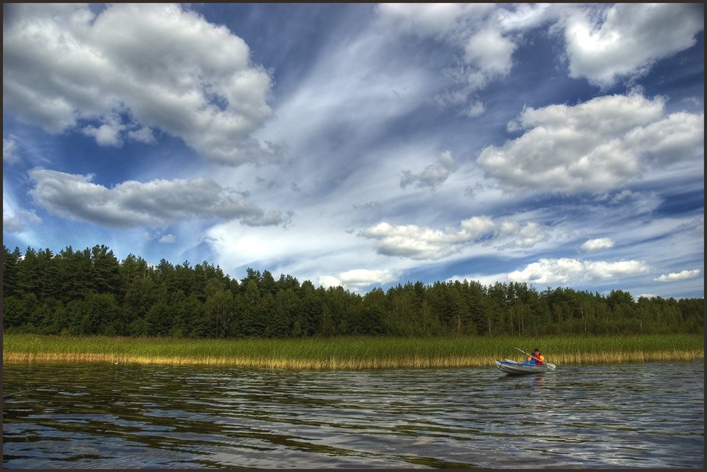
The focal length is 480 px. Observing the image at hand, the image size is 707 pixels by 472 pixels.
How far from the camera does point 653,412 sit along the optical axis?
55.2 ft

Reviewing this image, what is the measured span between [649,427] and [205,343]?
41057mm

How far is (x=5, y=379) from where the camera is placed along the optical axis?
2794cm

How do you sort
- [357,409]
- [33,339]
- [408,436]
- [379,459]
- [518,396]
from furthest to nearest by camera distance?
[33,339] > [518,396] > [357,409] > [408,436] > [379,459]

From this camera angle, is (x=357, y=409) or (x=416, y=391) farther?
(x=416, y=391)

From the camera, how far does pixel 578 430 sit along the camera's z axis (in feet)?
45.5

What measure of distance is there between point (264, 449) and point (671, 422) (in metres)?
12.6

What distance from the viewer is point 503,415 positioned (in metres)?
16.7

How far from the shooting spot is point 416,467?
32.7 ft

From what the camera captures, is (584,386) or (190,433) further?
(584,386)

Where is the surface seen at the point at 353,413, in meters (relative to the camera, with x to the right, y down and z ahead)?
(0.01, 6.28, 16.81)

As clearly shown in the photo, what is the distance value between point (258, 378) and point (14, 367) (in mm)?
21232

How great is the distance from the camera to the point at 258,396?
2159 centimetres

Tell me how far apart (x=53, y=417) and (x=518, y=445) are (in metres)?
14.8

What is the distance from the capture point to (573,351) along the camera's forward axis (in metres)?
40.6

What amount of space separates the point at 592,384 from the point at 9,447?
2523 centimetres

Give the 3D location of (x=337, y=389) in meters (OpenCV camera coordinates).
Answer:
(-0.80, 7.68, 23.73)

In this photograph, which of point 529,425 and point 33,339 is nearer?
point 529,425

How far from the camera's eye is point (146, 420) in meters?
15.4

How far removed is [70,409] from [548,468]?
646 inches

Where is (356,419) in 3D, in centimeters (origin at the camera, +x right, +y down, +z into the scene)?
(9, 602, 1559)

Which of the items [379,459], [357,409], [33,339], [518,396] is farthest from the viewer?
[33,339]

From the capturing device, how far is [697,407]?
17641 millimetres
